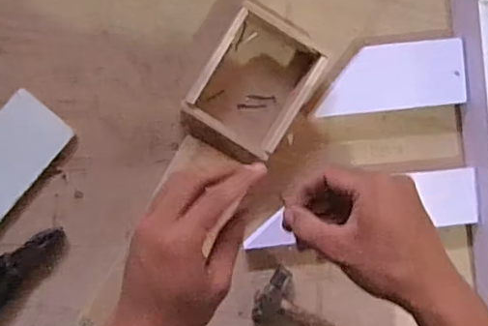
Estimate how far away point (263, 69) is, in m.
0.531
